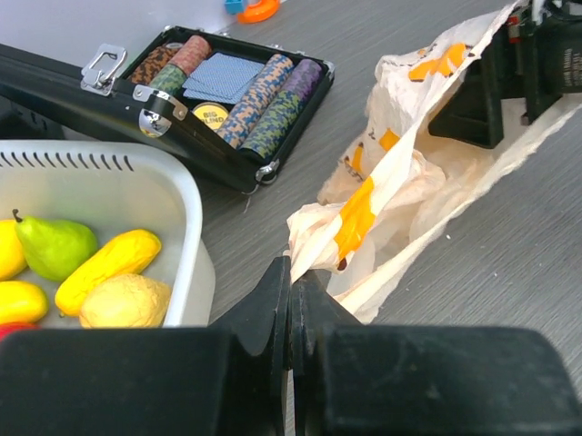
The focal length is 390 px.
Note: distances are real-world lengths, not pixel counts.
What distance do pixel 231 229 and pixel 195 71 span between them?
26.7 cm

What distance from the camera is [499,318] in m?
0.39

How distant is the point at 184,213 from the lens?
13.27 inches

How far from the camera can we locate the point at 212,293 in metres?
0.42

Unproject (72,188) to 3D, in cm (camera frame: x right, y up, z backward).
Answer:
(-22.9, 3.1, -41.1)

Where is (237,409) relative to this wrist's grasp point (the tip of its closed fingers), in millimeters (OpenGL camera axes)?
(-5, -2, 106)

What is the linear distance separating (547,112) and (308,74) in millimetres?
304

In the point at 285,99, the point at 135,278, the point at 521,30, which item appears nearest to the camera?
the point at 521,30

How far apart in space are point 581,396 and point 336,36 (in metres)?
0.57

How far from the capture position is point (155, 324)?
1.285 feet

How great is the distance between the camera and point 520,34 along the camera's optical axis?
298mm

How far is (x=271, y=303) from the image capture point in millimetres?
98

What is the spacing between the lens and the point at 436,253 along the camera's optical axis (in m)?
0.43

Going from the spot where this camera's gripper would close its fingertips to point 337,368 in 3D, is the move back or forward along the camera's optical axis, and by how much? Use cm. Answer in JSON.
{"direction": "back", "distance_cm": 11.6}

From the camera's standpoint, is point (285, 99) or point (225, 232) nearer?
point (225, 232)

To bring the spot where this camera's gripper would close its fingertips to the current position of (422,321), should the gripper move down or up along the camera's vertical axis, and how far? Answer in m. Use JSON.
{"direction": "down", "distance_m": 0.086}

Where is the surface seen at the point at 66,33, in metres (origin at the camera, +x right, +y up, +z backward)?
(-0.326, 0.269, -0.572)

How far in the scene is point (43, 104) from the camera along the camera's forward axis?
1.146 ft

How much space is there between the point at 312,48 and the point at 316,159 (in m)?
0.23

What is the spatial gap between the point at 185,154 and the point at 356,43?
42.4 centimetres

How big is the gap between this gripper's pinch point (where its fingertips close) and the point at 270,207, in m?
0.34

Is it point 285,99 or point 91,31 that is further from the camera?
point 91,31

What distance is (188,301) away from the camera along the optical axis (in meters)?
0.32

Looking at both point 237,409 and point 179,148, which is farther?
point 179,148

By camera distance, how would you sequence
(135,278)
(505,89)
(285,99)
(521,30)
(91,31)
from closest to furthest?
(521,30), (505,89), (135,278), (285,99), (91,31)

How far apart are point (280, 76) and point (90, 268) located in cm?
34.2

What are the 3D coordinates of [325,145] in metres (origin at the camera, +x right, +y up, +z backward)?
(0.046, 0.097, -0.526)
